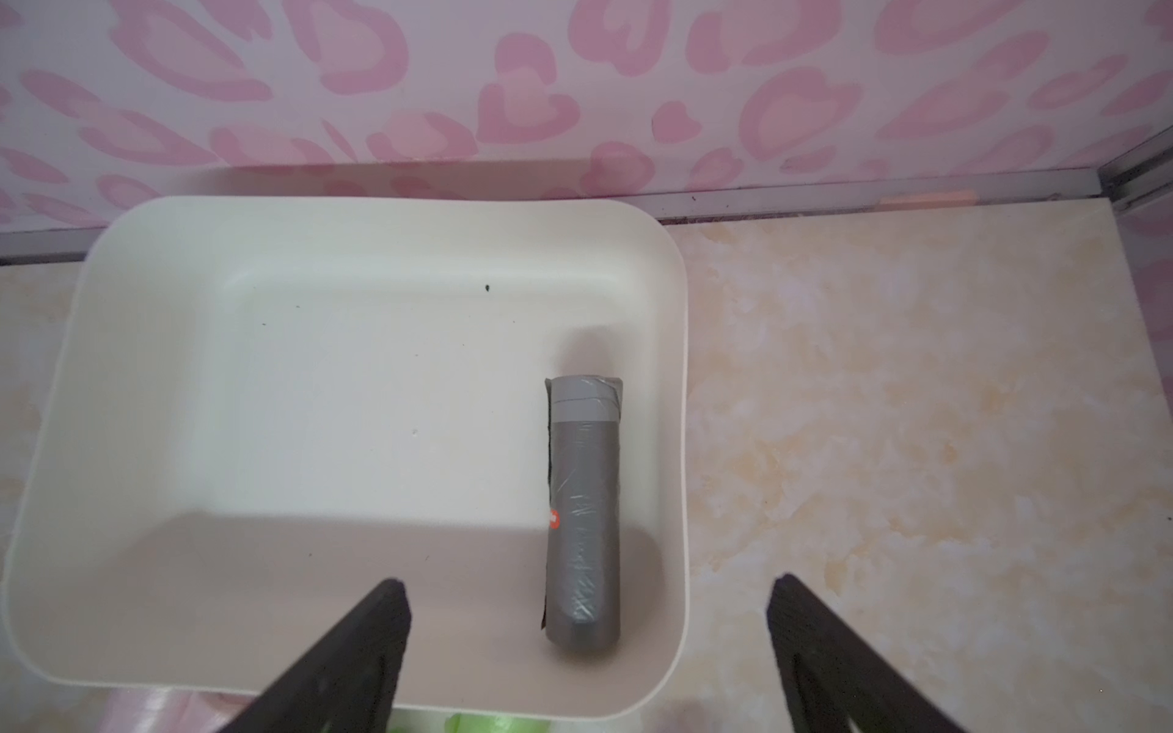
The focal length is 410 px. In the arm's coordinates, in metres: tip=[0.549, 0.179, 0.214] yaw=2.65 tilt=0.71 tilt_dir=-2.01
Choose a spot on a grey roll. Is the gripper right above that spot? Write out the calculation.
Grey roll: at (583, 508)
Spot straight below the gripper: (594, 528)
Gap right in the image ~ -0.007 m
Gap up in the image ~ 0.010 m
Image right, in the arm's axes = (cos(yaw), sin(yaw)) = (cos(2.65), sin(2.65)) = (-0.882, 0.472)
Image up, in the arm's axes = (-sin(yaw), cos(yaw)) = (-0.472, -0.882)
Move = gap right * image right + gap up * image up = -0.007 * (-0.882, 0.472) + 0.010 * (-0.472, -0.882) = (0.001, -0.012) m
New position = tip + move = (0.549, 0.179) + (0.001, -0.012) = (0.550, 0.167) m
Length of the move = sqrt(0.001**2 + (-0.012)**2) = 0.012 m
Lined up (within 0.02 m)? 0.012 < 0.02, so yes
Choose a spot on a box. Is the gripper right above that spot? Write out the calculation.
Box: at (159, 266)
Spot straight below the gripper: (594, 528)
Gap right in the image ~ -0.280 m
Gap up in the image ~ 0.148 m
Image right, in the arm's axes = (cos(yaw), sin(yaw)) = (cos(2.65), sin(2.65)) = (-0.882, 0.472)
Image up, in the arm's axes = (-sin(yaw), cos(yaw)) = (-0.472, -0.882)
Move = gap right * image right + gap up * image up = -0.280 * (-0.882, 0.472) + 0.148 * (-0.472, -0.882) = (0.177, -0.263) m
New position = tip + move = (0.549, 0.179) + (0.177, -0.263) = (0.726, -0.084) m
Length of the move = sqrt(0.177**2 + (-0.263)**2) = 0.317 m
Lined up (within 0.02 m)? 0.317 >= 0.02, so no
